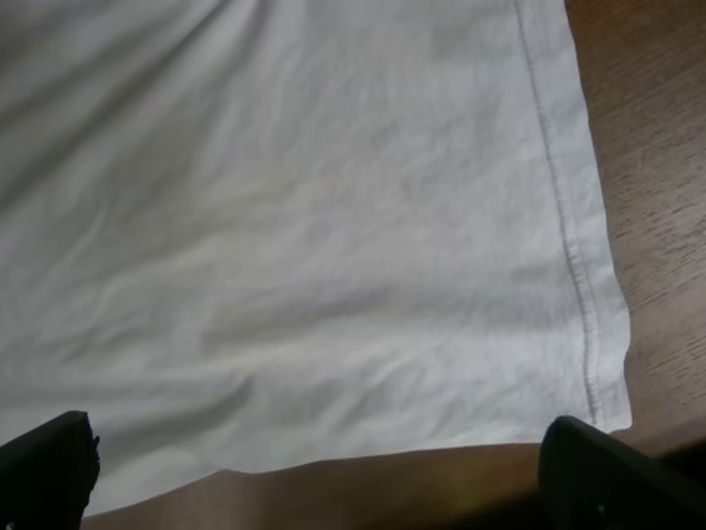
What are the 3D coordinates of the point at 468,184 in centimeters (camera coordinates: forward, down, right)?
(23.4, -3.9, 5.5)

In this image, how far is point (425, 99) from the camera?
222 millimetres

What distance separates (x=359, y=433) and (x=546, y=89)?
20.6 cm

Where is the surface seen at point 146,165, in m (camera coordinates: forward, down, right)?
(0.238, -0.051, -0.107)

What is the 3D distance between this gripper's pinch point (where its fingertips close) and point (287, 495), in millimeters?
241

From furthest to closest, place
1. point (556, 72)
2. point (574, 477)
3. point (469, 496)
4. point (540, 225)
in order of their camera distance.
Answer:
point (469, 496), point (540, 225), point (556, 72), point (574, 477)

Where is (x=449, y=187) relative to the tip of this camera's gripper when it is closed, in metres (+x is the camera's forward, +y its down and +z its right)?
(0.140, -0.072, 0.053)

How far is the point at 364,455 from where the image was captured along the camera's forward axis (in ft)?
0.945

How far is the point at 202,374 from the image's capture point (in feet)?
0.903

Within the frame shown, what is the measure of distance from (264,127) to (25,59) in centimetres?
12.5

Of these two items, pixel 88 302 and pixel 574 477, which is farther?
pixel 88 302

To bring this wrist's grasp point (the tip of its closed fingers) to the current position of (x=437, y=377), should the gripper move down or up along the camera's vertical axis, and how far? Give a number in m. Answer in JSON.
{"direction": "down", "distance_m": 0.028}

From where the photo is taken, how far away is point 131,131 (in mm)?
233

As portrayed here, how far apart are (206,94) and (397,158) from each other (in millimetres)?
97

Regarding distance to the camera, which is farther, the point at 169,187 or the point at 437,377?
the point at 437,377

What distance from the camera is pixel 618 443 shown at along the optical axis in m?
0.083

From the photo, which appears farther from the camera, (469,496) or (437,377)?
(469,496)

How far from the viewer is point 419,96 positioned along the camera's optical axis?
0.729ft

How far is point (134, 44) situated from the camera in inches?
8.65

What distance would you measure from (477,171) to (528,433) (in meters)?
0.153

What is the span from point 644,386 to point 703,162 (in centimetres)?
11.8

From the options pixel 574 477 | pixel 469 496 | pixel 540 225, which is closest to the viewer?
pixel 574 477

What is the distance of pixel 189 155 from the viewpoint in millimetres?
235

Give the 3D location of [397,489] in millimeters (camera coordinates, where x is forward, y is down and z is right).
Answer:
(297, 139, 27)

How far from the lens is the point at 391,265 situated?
249 mm

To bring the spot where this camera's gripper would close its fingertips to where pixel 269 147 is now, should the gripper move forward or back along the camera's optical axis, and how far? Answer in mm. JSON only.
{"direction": "forward", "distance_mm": 138}

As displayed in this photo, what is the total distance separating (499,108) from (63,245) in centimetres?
23.8
